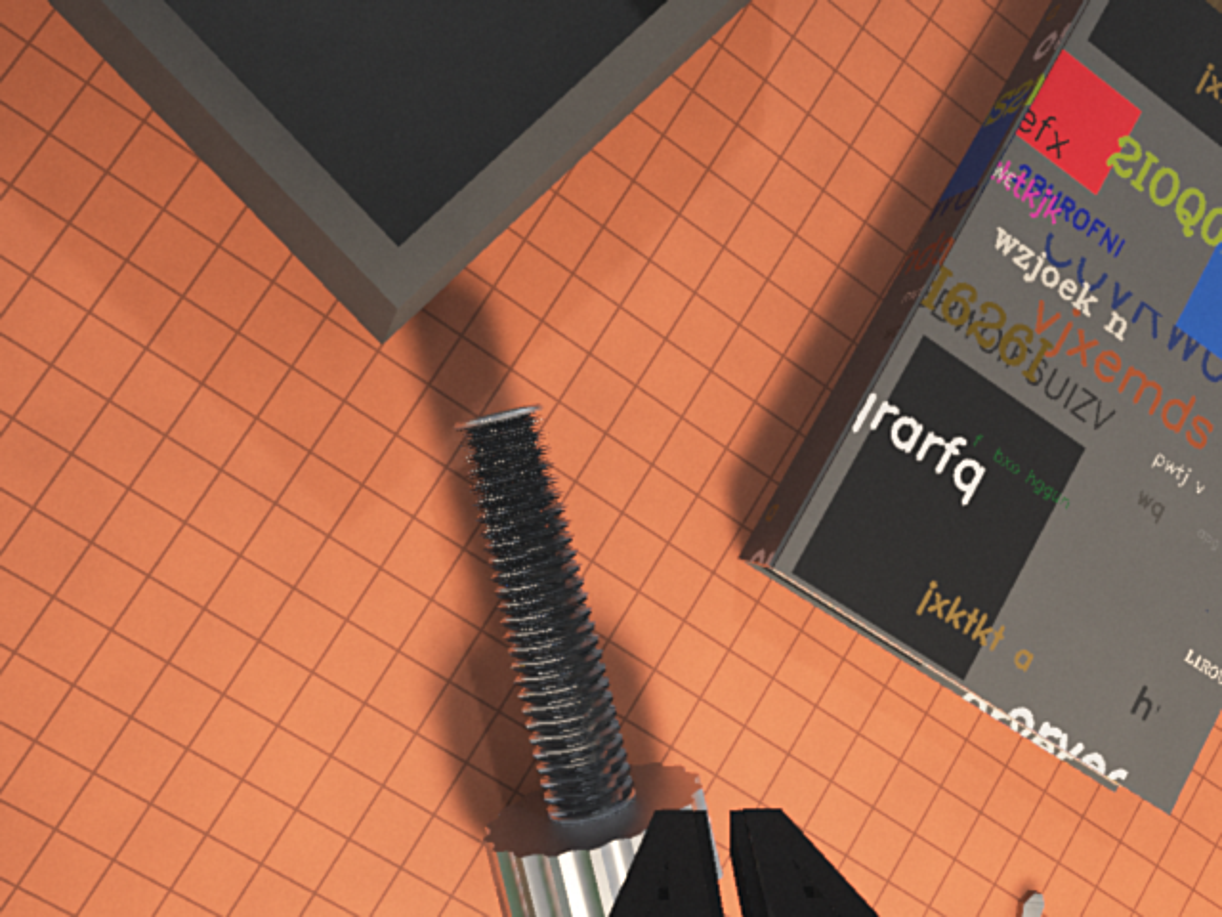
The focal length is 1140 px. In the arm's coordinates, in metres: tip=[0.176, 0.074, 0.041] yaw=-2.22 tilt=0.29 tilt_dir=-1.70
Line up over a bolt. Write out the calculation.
Bolt: pixel (562, 696)
Going straight down, the gripper lands at: (540, 666)
Offset right in the image ~ 0.003 m
Offset up in the image ~ -0.006 m
Image right, in the arm's axes = (cos(yaw), sin(yaw)) = (cos(-2.22), sin(-2.22)) = (-0.605, -0.797)
Image up, in the arm's axes = (-sin(yaw), cos(yaw)) = (0.797, -0.605)
Move = offset right * image right + offset up * image up = 0.003 * (-0.605, -0.797) + (-0.006) * (0.797, -0.605) = (-0.007, 0.001) m
Target = tip + move = (0.176, 0.074) + (-0.007, 0.001) = (0.169, 0.075) m
Distance to move = sqrt((-0.007)**2 + 0.001**2) = 0.007 m
Already lined up (within 0.02 m)? 0.007 < 0.02, so yes
